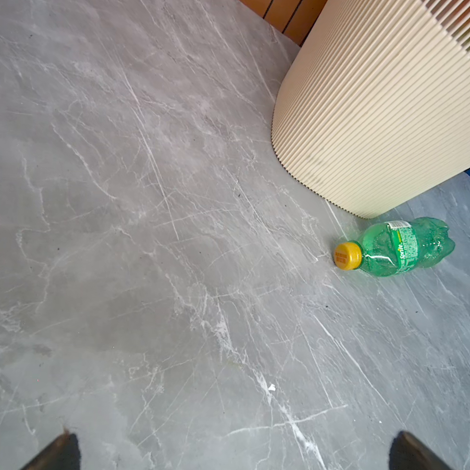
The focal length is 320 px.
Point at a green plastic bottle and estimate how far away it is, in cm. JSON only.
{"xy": [399, 245], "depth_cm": 37.5}
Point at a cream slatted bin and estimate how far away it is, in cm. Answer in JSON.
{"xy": [431, 73], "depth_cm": 25.8}
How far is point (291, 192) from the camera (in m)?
0.403
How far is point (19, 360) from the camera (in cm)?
22.4
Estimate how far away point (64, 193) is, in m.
0.277
